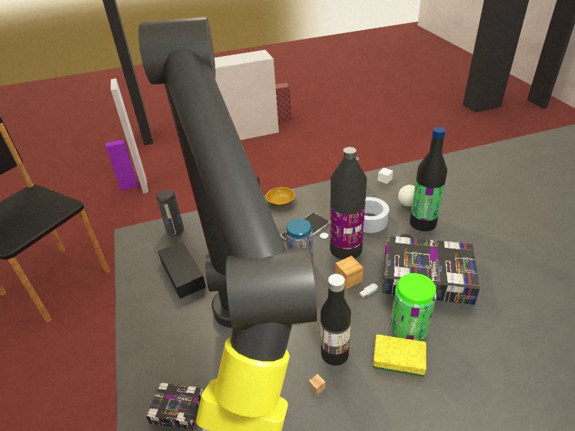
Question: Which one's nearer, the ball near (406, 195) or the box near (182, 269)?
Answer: The box.

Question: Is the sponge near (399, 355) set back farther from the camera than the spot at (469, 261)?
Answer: No.

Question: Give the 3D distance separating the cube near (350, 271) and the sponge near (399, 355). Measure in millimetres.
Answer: Approximately 240 millimetres.

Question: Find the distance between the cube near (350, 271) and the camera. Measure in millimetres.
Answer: Approximately 1082 millimetres.

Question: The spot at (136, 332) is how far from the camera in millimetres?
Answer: Approximately 1033 millimetres.

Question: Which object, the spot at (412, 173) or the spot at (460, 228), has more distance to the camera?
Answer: The spot at (412, 173).

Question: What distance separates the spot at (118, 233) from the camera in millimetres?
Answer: Approximately 1326 millimetres.

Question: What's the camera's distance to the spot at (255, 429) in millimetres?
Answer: Approximately 483 millimetres.

